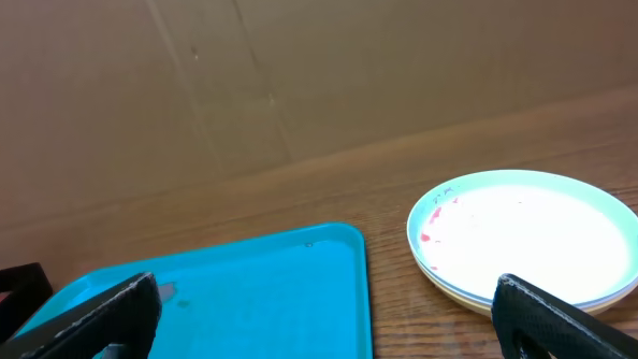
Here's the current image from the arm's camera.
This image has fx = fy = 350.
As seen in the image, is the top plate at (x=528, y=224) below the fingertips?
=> No.
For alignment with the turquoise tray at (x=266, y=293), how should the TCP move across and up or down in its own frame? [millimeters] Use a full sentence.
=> To center the turquoise tray at (x=266, y=293) on the tool axis, the gripper moves 61 mm to the left and 203 mm down.
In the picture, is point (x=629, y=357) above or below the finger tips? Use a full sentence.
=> Point (x=629, y=357) appears below the finger tips in the picture.
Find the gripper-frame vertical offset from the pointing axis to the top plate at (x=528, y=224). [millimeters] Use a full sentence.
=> The TCP, moving up or down in the end effector's frame to center on the top plate at (x=528, y=224), needs to go 123 mm down.
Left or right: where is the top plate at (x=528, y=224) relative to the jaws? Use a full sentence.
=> Relative to my fingers, the top plate at (x=528, y=224) is on my right.
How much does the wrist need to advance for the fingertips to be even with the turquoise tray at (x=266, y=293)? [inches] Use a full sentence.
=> Projected onto the approach axis, the distance from the fingertips to the turquoise tray at (x=266, y=293) comes to 7.9 in.
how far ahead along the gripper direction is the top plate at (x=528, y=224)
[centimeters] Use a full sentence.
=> The along-axis distance from the fingertips to the top plate at (x=528, y=224) works out to 21.4 cm.
